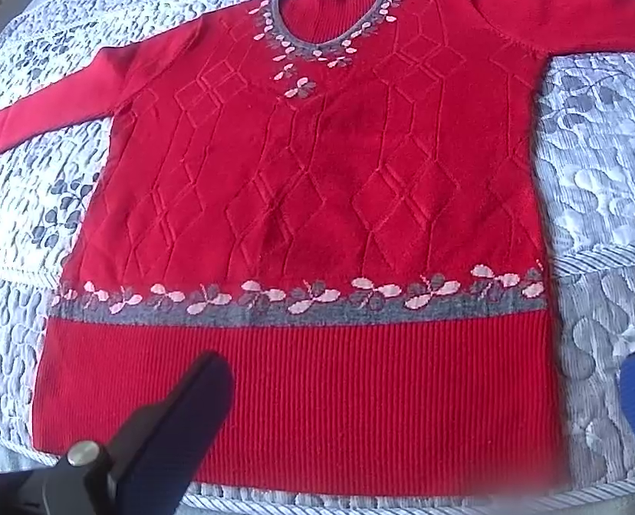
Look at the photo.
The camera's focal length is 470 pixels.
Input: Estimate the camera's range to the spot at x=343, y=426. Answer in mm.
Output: 274 millimeters
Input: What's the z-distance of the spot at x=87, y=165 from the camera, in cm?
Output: 47.4 centimeters
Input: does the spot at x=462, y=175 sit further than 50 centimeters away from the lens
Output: no
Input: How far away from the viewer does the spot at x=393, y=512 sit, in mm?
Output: 247 millimeters
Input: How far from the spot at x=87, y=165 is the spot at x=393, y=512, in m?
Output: 0.449 meters
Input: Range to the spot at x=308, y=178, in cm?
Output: 37.3 centimeters
